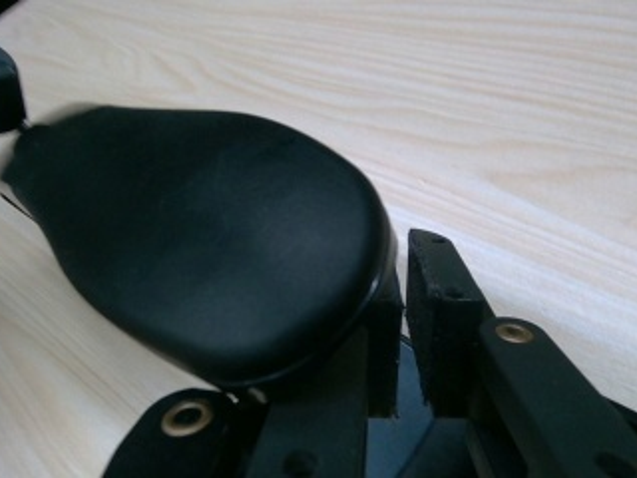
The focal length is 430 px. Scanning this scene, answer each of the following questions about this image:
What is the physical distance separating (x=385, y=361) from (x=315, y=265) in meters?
0.023

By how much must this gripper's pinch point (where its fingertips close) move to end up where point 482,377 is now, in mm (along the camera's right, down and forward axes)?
(7, 16, -43)

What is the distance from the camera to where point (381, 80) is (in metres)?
0.245

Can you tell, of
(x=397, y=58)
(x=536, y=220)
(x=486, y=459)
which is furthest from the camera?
(x=397, y=58)

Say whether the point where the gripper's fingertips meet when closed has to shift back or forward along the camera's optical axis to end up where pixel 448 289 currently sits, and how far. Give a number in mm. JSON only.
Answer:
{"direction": "back", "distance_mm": 33}

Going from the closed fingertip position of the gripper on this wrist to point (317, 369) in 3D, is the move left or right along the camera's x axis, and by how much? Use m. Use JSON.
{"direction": "left", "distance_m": 0.020}

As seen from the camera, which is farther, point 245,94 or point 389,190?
point 245,94

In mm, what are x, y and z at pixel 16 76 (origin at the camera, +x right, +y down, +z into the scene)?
(-90, -49, 138)

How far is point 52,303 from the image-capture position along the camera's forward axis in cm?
22.9

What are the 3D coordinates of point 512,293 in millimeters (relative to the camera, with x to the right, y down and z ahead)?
(75, 21, 160)

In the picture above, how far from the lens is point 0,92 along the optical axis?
13.7cm

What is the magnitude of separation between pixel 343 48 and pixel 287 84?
0.139ft

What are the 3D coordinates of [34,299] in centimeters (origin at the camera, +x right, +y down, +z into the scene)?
(-14.4, 3.1, 23.4)

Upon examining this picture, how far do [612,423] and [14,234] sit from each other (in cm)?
30.4

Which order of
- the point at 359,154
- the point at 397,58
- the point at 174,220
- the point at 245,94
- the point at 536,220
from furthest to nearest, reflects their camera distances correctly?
the point at 245,94 > the point at 397,58 > the point at 359,154 > the point at 536,220 > the point at 174,220

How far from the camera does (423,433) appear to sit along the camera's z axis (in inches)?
5.10

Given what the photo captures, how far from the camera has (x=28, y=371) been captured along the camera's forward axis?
0.692 ft

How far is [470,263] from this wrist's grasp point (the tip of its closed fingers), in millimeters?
74

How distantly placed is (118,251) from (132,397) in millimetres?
126

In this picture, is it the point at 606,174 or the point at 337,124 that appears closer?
the point at 606,174

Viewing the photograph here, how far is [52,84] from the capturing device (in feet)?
1.149

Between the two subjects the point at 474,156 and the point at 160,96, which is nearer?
the point at 474,156

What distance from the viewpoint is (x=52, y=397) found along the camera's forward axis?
0.199 meters

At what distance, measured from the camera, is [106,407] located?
18.8 cm

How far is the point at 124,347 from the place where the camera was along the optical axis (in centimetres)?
20.1

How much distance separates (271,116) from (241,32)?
99 millimetres

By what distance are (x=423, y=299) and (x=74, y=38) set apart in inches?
16.32
